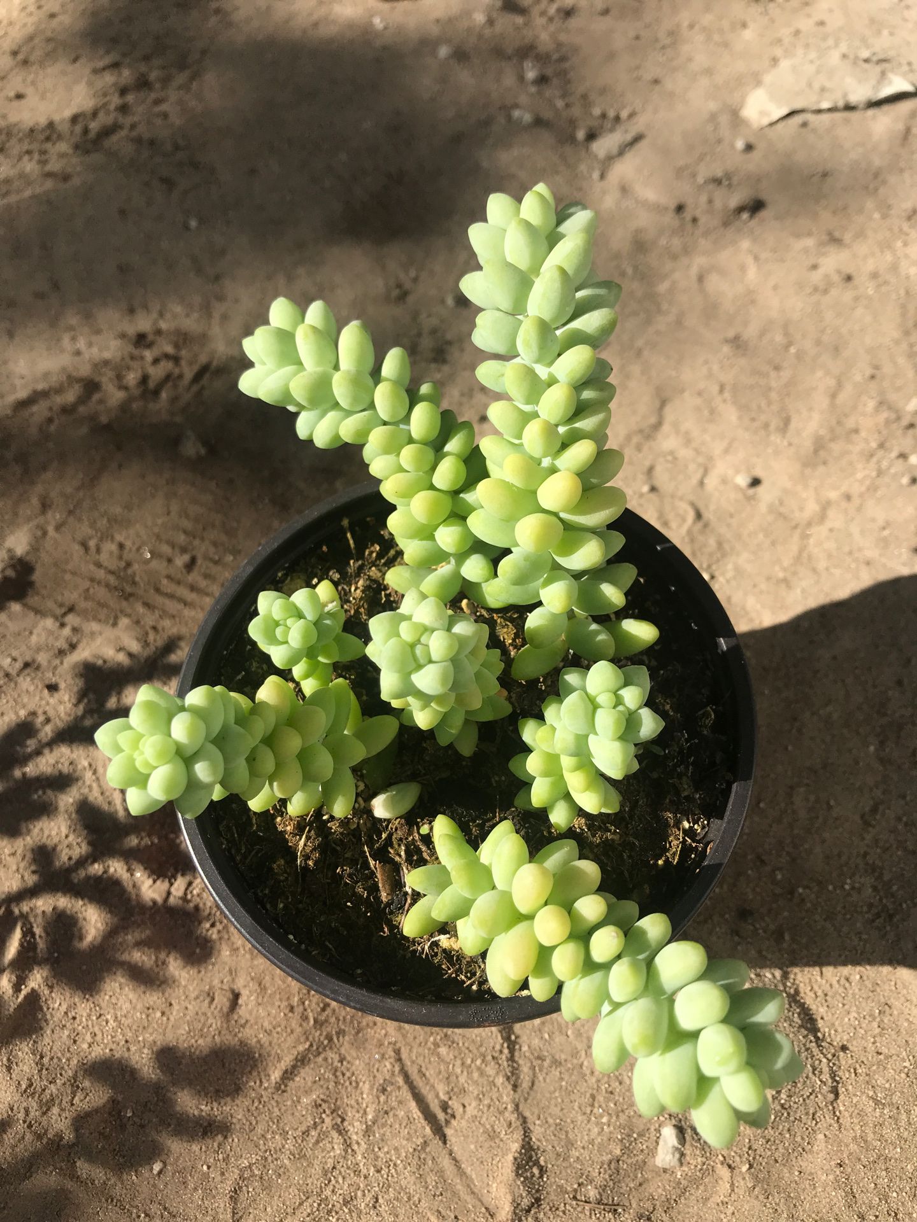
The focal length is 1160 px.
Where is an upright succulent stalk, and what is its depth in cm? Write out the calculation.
Pixel: (511, 473)
Opposite edges: (471, 228), (581, 657)
Size in the image = sqrt((581 - 471)^2 + (657 - 228)^2) = 443 px
True size ≈ 10.0 cm
Depth = focal length * true size / size in the image = 1160 * 10.0 / 443 = 26.2 cm
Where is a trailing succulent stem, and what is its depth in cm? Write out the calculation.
Pixel: (611, 977)
Opposite edges: (435, 848), (777, 1086)
Size in the image = sqrt((777 - 435)^2 + (1086 - 848)^2) = 417 px
True size ≈ 8.2 cm
Depth = focal length * true size / size in the image = 1160 * 8.2 / 417 = 22.8 cm
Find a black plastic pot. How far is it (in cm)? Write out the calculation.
Pixel: (339, 983)
Opposite edges: (183, 831), (749, 685)
Size in the image = sqrt((749 - 183)^2 + (831 - 685)^2) = 585 px
True size ≈ 15.1 cm
Depth = focal length * true size / size in the image = 1160 * 15.1 / 585 = 29.9 cm
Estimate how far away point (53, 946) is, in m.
0.38
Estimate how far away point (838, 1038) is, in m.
0.36
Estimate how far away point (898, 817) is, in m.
0.39
